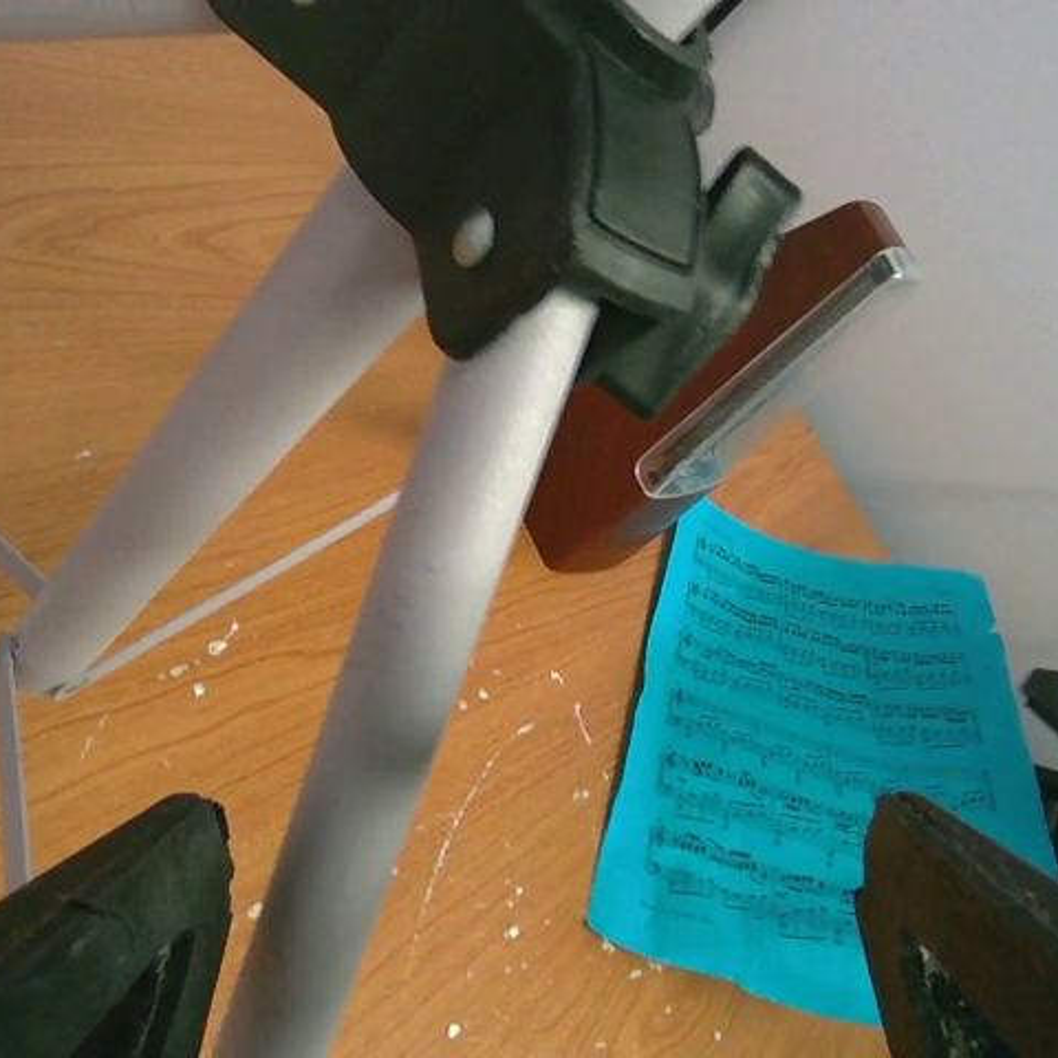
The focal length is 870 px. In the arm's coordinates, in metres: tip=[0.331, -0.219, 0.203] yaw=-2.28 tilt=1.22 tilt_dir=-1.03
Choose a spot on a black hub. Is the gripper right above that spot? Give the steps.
Black hub: pixel (538, 155)
Where the gripper would land: (39, 1039)
Offset right in the picture ≈ -0.036 m (as if seen from straight overhead; perspective puts the point's pixel right of the landing spot)
Offset up in the picture ≈ 0.042 m
Picture right, in the arm's axes = (cos(yaw), sin(yaw)) = (cos(-2.28), sin(-2.28)) = (-0.651, -0.759)
Picture up, in the arm's axes = (-sin(yaw), cos(yaw)) = (0.759, -0.651)
Move = offset right × picture right + offset up × picture up = -0.036 × (-0.651, -0.759) + 0.042 × (0.759, -0.651) = (0.055, 0.000) m
New position = tip + move = (0.331, -0.219) + (0.055, 0.000) = (0.386, -0.219) m
Length of the move = √(0.055² + 0.000²) = 0.055 m
Lined up (within 0.02 m)? 0.055 ≥ 0.02, so no
